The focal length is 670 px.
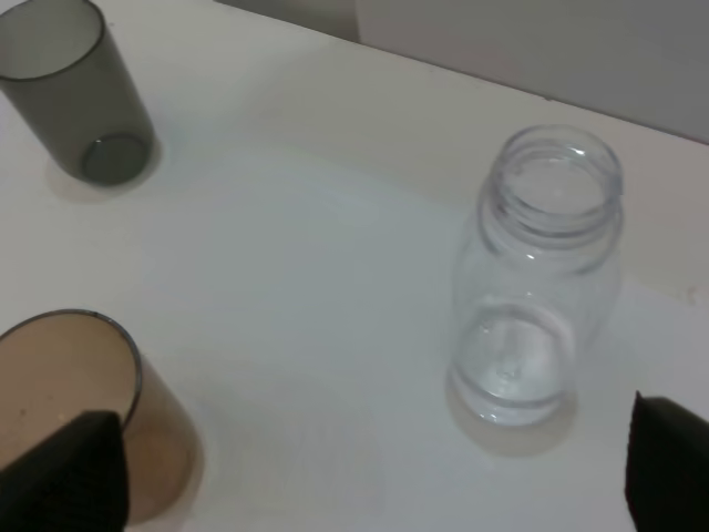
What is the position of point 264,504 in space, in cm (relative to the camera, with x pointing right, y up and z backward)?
(-4.8, -12.2, -35.0)

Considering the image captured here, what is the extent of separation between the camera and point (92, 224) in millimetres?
455

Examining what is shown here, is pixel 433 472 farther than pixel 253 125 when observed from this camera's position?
No

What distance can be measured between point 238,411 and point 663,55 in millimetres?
338

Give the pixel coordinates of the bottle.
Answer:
[540, 278]

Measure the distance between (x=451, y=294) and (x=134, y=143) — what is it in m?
0.24

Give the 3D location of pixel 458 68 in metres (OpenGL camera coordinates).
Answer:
(0.078, 0.153, -0.521)

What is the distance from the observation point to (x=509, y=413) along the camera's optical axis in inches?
14.38

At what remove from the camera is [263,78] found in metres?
0.52

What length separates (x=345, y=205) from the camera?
1.473ft

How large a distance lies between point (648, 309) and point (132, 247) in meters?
0.32

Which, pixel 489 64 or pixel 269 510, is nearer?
pixel 269 510

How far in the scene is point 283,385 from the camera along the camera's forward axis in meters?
0.38

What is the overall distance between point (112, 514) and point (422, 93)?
437mm

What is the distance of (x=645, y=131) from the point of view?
18.72 inches

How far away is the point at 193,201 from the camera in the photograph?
0.46 metres

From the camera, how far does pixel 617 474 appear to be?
1.148 ft

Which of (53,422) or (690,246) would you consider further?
(690,246)
